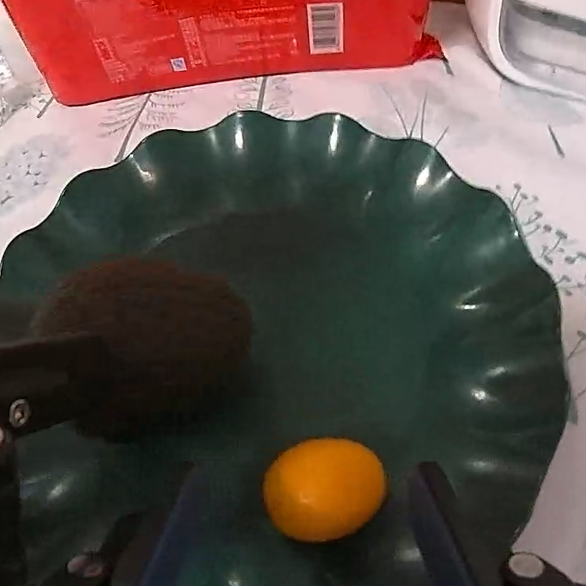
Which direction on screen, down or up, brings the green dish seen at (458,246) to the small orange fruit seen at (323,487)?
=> down
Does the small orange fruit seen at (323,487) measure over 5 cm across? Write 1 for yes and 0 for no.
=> 0
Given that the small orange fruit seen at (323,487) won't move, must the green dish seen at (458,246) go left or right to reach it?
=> left
